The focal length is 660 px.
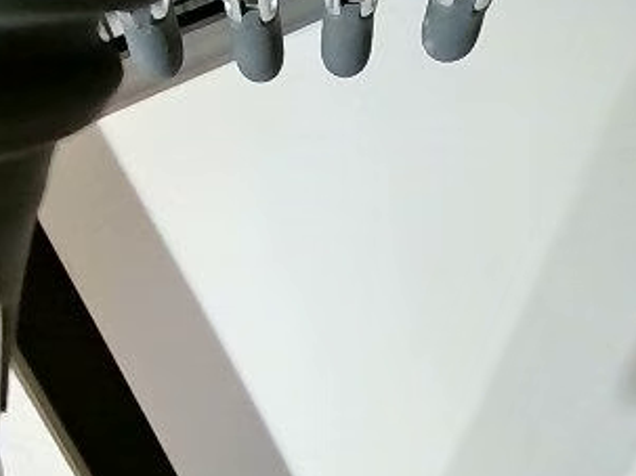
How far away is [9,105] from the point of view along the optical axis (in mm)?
53

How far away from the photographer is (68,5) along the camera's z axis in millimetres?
53

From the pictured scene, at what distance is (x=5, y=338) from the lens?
0.234 ft

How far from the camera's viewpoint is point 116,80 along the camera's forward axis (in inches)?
2.52

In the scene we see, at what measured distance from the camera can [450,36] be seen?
0.17 m

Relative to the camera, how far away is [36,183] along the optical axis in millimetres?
63

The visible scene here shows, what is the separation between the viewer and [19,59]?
0.05 m
